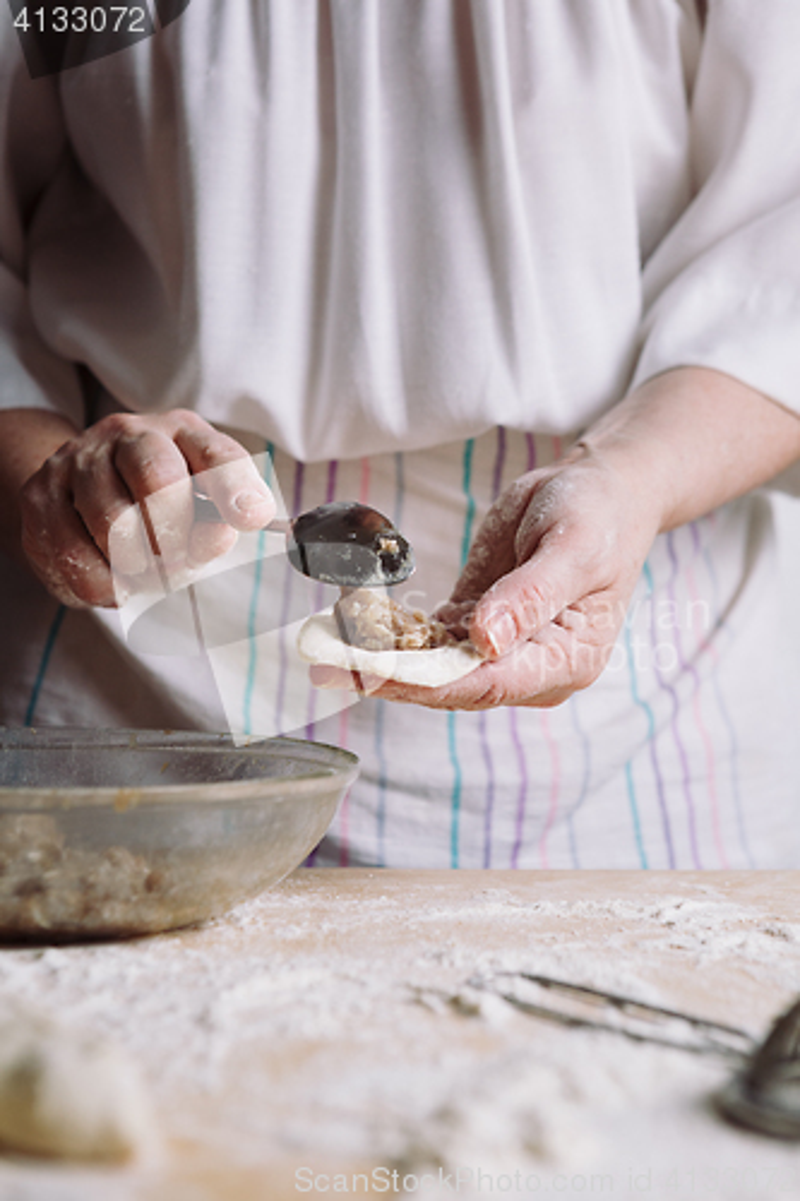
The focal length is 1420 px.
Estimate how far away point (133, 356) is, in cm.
93.1
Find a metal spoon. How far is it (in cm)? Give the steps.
Position in the image: (337, 544)
Opposite edges: (195, 508), (414, 563)
Size in pixels = √((414 − 195)² + (563 − 508)²) = 226 px
Physical size ≈ 11.5 cm
Depth = focal length × physical size ÷ size in pixels = 1420 × 11.5 ÷ 226 = 72.3 cm
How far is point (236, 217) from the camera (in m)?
0.887
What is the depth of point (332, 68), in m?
0.897
